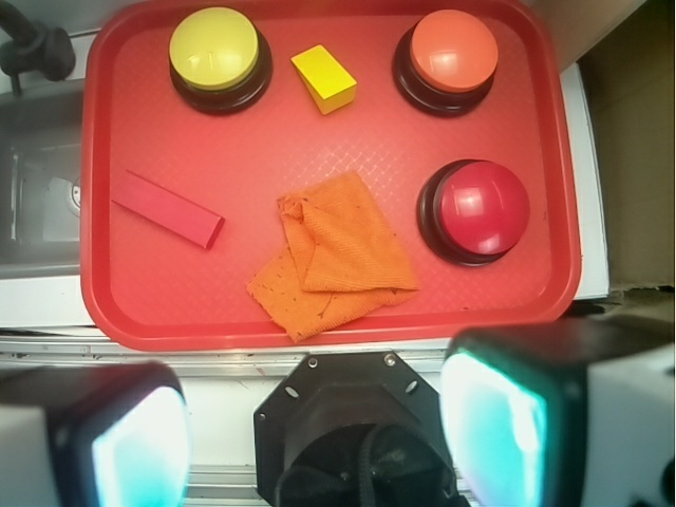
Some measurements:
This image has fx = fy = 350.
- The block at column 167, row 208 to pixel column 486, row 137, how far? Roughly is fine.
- It comes to 29 centimeters.
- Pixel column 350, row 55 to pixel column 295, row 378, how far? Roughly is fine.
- It comes to 29 centimeters.
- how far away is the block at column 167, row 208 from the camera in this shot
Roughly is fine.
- Maybe 30 centimeters.
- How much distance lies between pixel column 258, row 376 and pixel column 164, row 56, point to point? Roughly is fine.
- They're about 31 centimeters apart.
